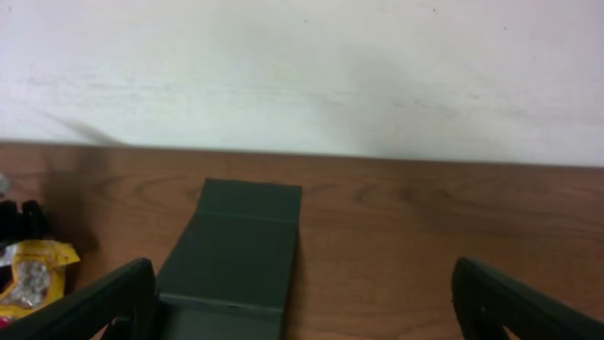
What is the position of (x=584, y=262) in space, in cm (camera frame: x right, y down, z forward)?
(49.2, 16.2, 52.3)

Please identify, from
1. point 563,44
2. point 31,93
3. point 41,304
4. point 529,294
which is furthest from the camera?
point 31,93

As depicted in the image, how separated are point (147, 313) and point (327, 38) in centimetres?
45.2

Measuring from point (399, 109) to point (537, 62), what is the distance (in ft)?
0.690

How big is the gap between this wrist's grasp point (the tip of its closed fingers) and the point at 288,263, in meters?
0.420

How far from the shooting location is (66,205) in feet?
2.028

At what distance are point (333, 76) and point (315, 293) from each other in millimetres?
365

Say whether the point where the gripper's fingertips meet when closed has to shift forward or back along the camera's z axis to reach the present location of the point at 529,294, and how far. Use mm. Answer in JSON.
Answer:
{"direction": "back", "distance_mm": 27}

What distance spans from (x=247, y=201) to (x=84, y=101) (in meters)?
0.396

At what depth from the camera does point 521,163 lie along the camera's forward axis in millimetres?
637

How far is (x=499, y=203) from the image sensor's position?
589 mm

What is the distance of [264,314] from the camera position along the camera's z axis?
1.442ft

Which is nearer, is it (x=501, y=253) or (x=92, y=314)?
(x=92, y=314)

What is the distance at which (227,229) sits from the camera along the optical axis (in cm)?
56.1

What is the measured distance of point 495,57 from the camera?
0.460 meters

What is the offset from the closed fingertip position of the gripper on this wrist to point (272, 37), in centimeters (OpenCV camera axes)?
(-4.1, -23.7, 37.8)

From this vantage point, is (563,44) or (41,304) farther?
(41,304)

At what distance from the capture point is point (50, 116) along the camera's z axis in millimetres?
671

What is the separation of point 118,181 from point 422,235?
622mm

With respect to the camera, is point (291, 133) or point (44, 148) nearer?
point (291, 133)

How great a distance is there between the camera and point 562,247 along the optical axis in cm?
53.8

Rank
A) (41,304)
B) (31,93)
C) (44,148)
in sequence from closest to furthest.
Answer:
1. (41,304)
2. (31,93)
3. (44,148)

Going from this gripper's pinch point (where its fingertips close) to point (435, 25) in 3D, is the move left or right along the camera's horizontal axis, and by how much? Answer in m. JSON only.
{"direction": "right", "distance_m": 0.194}

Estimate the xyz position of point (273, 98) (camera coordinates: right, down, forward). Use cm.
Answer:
(-4.8, -12.9, 56.9)

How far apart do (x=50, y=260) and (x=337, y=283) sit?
47.0cm

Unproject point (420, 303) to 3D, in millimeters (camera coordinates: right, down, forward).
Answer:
(198, 221, 496)

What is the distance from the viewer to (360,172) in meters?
0.639
